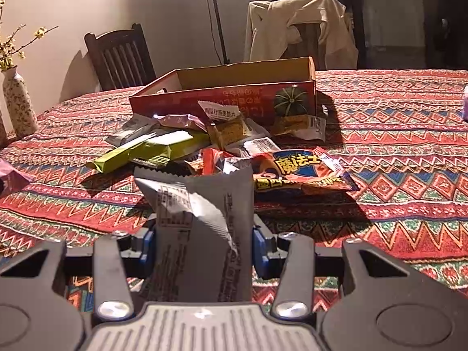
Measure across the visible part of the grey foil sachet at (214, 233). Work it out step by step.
Real span: about 3.7 cm
Edge pixels: (156, 237), (251, 231)
Span in the image = sqrt((251 - 156)^2 + (237 - 231)^2) = 95 px
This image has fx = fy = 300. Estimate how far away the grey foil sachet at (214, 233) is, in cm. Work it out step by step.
Distance from the camera = focal length * real span / span in the image = 300 * 3.7 / 95 = 11.7 cm
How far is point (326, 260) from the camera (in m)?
0.084
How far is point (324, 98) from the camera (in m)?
0.555
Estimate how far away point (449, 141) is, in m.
0.319
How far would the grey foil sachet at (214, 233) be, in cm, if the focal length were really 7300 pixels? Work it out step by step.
Distance from the camera = focal length * real span / span in the image = 7300 * 3.7 / 95 = 284.3 cm
